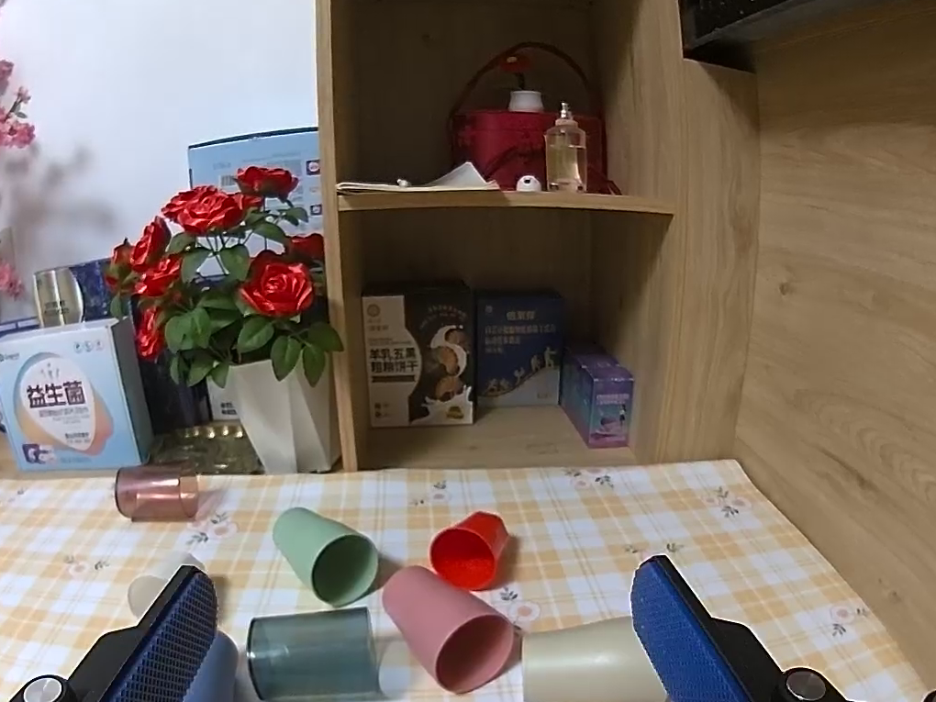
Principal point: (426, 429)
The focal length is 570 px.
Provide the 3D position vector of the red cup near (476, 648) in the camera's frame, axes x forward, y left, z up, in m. [0.426, -0.046, -0.179]
